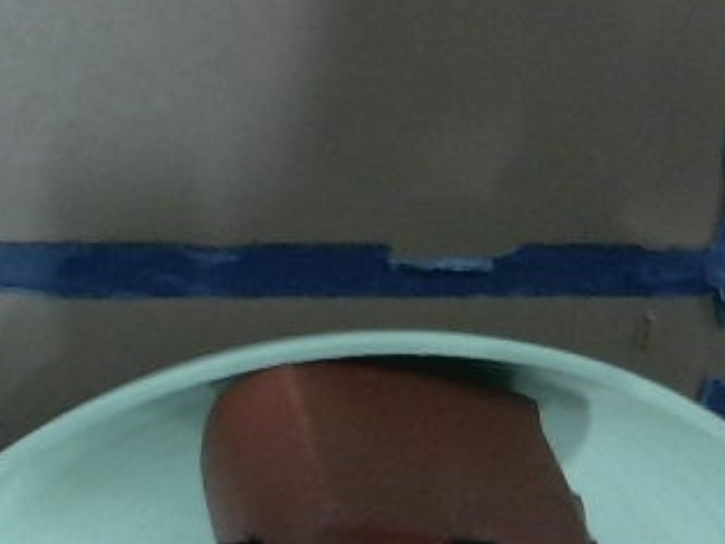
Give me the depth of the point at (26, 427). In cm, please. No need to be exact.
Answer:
19
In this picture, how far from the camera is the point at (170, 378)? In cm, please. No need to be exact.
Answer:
16
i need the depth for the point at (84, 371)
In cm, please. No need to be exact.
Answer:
18
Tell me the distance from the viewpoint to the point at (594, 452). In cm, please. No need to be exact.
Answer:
19
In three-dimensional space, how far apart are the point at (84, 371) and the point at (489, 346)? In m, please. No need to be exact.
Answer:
0.07
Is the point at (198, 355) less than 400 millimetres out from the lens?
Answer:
yes
